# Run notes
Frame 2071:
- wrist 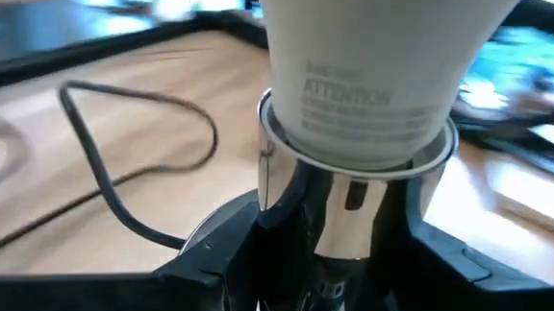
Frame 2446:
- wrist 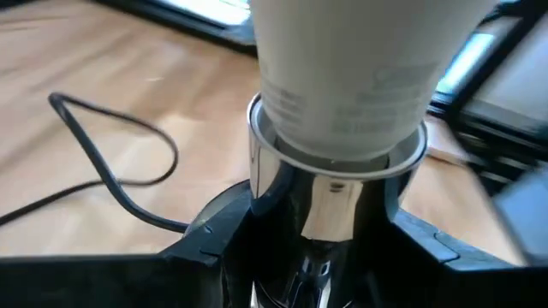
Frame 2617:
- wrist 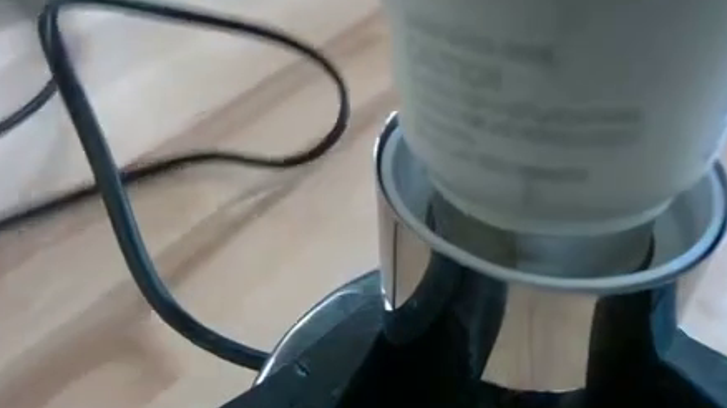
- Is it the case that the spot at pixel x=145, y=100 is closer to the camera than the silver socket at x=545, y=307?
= no
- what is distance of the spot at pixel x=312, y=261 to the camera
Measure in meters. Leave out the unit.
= 0.20
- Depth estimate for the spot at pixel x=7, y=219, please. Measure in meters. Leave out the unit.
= 0.22
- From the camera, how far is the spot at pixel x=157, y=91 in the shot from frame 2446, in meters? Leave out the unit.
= 0.35
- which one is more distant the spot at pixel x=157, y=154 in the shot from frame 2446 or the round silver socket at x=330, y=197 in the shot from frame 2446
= spot at pixel x=157, y=154 in the shot from frame 2446
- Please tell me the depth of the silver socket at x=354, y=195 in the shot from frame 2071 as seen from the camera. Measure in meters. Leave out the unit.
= 0.06
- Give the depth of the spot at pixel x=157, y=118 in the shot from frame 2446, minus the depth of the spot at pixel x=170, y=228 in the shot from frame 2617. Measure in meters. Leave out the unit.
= 0.10
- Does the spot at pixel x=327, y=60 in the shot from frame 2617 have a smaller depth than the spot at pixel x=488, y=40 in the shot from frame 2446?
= yes
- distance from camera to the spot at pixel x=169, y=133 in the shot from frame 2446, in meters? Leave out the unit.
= 0.30
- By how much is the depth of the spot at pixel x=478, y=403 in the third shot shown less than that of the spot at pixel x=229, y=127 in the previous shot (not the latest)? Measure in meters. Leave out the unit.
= 0.28
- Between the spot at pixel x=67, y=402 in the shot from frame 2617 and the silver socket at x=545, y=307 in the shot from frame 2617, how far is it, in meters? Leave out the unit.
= 0.17
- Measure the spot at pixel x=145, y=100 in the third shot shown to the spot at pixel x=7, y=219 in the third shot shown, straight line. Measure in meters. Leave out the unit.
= 0.07
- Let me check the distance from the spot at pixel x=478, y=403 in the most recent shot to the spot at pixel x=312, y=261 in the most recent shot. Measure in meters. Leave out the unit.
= 0.14
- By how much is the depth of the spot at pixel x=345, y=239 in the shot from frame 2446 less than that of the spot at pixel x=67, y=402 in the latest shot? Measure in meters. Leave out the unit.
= 0.10
